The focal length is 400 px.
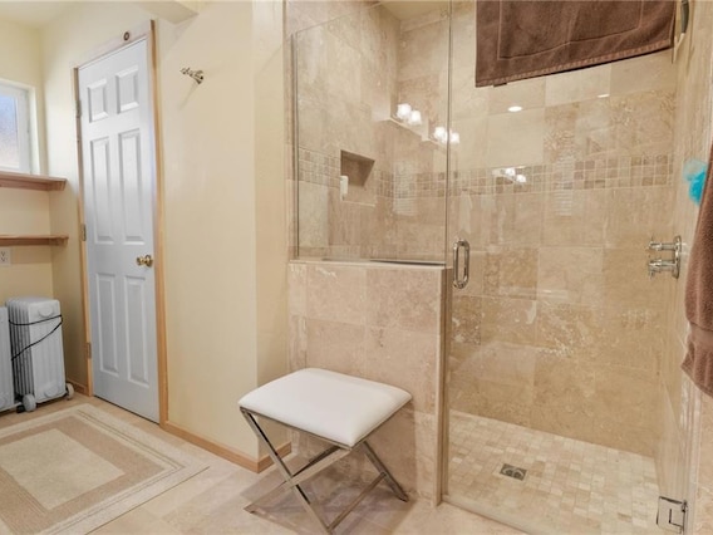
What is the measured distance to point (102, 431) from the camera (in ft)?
7.25

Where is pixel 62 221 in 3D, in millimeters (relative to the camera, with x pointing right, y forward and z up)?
(-2025, 2780, 315)

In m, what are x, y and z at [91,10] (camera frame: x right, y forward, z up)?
(-1.59, 2.42, 1.54)

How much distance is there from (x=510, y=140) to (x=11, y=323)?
3.18 meters

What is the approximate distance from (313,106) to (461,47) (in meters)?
0.87

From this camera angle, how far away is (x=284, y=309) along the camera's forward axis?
196 centimetres

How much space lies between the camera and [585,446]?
6.65ft

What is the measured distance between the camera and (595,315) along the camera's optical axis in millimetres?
2029

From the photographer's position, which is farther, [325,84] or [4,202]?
[4,202]

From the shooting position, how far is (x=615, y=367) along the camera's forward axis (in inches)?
78.2

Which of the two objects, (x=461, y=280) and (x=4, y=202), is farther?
(x=4, y=202)

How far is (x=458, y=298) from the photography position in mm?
2122

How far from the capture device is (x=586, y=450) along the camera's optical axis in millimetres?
1999

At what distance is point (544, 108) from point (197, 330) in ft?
7.06

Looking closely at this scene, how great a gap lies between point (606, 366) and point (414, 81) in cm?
201

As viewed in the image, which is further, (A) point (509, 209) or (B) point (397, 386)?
(A) point (509, 209)

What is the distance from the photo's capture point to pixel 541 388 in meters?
2.19

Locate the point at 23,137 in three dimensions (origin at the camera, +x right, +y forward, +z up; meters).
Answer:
(-2.34, 2.85, 0.91)

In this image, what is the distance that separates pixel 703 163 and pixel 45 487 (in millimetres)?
2655

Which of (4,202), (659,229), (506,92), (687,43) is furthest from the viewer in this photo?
(4,202)

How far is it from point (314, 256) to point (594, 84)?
1.64m

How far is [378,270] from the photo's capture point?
5.63 feet

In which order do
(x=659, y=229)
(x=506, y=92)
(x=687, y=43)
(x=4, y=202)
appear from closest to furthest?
(x=687, y=43)
(x=659, y=229)
(x=506, y=92)
(x=4, y=202)
